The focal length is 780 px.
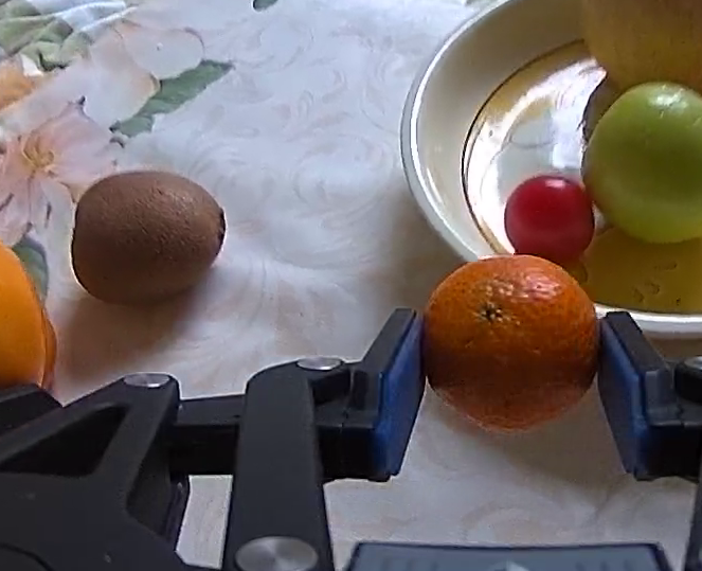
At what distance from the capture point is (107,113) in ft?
1.294

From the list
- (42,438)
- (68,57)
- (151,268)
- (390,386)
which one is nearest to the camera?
(42,438)

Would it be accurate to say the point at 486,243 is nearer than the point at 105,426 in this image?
No

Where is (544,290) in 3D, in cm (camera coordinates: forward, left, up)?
(12.0, -3.0, -0.1)

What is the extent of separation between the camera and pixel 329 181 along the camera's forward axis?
0.326m

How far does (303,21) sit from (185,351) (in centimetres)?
20.2

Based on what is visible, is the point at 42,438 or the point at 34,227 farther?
the point at 34,227

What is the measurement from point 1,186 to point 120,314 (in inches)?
4.93

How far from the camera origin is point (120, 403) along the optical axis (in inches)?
3.75

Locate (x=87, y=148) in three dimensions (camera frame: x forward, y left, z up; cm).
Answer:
(37.9, 13.4, 6.3)

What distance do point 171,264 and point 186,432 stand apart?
0.199m

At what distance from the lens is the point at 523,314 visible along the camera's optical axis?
11.9cm

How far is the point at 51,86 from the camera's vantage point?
41.7cm

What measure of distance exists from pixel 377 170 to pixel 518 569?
27.2cm

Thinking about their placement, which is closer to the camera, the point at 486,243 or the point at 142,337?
the point at 486,243

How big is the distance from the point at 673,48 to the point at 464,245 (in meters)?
0.112

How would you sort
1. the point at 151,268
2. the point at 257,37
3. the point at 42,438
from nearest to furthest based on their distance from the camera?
1. the point at 42,438
2. the point at 151,268
3. the point at 257,37

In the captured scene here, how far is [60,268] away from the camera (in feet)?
1.091

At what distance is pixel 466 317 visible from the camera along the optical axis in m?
0.121

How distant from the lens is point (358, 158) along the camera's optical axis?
33.1 centimetres

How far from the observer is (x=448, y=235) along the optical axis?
0.248 meters

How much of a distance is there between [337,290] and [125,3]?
0.688 metres

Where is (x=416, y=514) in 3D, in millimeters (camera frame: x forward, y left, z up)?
(233, -18, -70)
